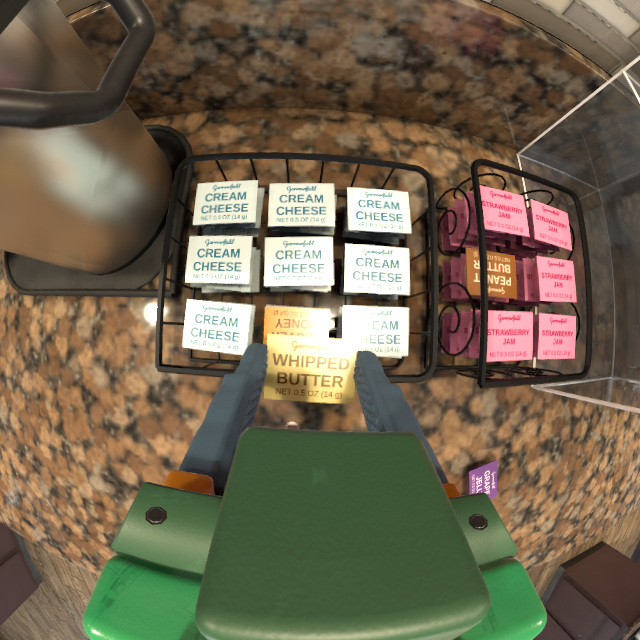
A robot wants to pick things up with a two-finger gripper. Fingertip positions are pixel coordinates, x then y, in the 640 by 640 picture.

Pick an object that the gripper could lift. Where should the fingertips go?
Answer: [[331, 201], [335, 153]]

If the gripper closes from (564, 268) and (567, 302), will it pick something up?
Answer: No

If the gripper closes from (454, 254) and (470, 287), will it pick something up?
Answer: No

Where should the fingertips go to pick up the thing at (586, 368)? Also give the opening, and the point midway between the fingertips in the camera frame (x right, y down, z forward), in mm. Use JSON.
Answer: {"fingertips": [[446, 268], [477, 272]], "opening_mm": 27, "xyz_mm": [106, -37, 208]}

